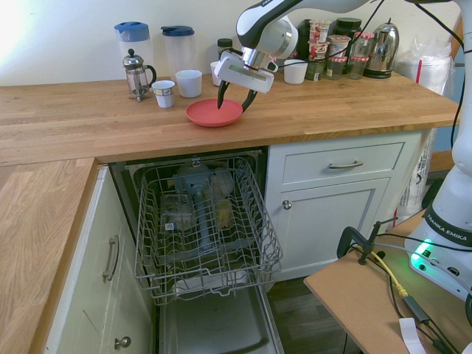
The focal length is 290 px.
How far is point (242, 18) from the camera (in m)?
0.75
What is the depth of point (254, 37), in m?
0.74
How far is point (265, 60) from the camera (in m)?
0.90
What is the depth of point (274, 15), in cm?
68.3
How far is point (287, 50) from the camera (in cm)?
80.0
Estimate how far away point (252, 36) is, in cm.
73.6
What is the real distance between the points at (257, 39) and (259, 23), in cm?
4.1
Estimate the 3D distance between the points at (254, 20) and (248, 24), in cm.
1.7
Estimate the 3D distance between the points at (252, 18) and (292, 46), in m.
0.14
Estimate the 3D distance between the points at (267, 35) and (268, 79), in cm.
22.3
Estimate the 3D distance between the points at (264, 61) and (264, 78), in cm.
7.1
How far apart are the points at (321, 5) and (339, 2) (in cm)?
3.7
